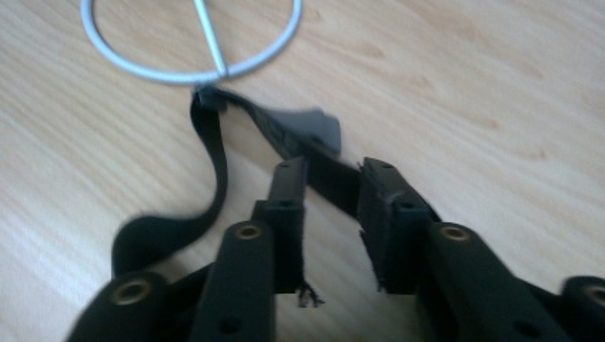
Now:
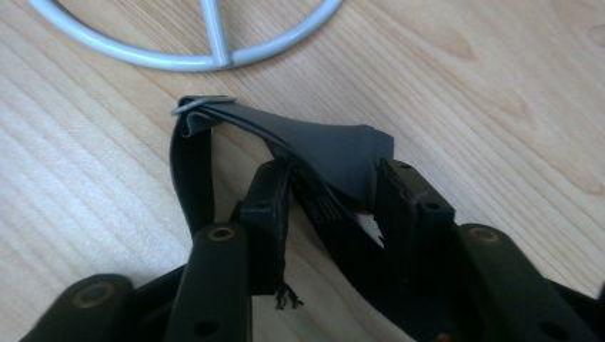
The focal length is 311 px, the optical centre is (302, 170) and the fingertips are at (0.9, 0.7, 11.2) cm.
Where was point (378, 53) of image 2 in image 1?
[321, 62]
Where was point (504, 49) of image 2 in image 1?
[403, 49]
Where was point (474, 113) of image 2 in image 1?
[391, 87]
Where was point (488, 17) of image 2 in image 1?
[388, 33]
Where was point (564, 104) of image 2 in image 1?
[452, 75]
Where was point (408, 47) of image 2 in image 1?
[340, 56]
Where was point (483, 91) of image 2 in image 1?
[394, 74]
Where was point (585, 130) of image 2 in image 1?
[472, 88]
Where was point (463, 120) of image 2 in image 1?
[384, 92]
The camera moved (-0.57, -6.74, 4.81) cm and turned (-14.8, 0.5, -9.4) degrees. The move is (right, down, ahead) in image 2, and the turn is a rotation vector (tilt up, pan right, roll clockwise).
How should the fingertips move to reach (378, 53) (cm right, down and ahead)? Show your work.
Match in image 1: (321, 62)
Lens distortion: small
Without the rotation = (321, 62) rotated by (14.8, -0.5, 9.4) degrees = (348, -34)
Shift in y = -34 - 53 = -87 px
Pixels from centre = -34 - 170 = -204 px
Depth = (focal length * move down - pixels from centre * move ahead) / shift = (311 * (-6.74) - (-204) * 4.81) / (-87) = (-2096.14 - (-981.24)) / (-87) = -1114.9 / (-87) = 12.8 cm
Right of the camera = (x - centre x) * depth / focal length = (378 - 302) * 12.8 / 311 = 3.1 cm
Down from the camera = (y - centre y) * depth / focal length = (53 - 170) * 12.8 / 311 = -4.8 cm
Offset = (right, down, depth) - fingertips = (3.1, -4.8, 12.8) - (0.9, 0.7, 11.2) = (2.2, -5.5, 1.6) cm
Would closing now pinch that exact spot? no
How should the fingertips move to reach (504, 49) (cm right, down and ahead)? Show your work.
Match in image 1: (403, 49)
Lens distortion: small
Without the rotation = (403, 49) rotated by (14.8, -0.5, 9.4) degrees = (442, -33)
Shift in y = -33 - 49 = -82 px
Pixels from centre = -33 - 170 = -203 px
Depth = (focal length * move down - pixels from centre * move ahead) / shift = (311 * (-6.74) - (-203) * 4.81) / (-82) = (-2096.14 - (-976.43)) / (-82) = -1119.71 / (-82) = 13.7 cm
Right of the camera = (x - centre x) * depth / focal length = (504 - 302) * 13.7 / 311 = 8.9 cm
Down from the camera = (y - centre y) * depth / focal length = (49 - 170) * 13.7 / 311 = -5.3 cm
Offset = (right, down, depth) - fingertips = (8.9, -5.3, 13.7) - (0.9, 0.7, 11.2) = (8.0, -6.0, 2.5) cm
Would closing now pinch that exact spot? no
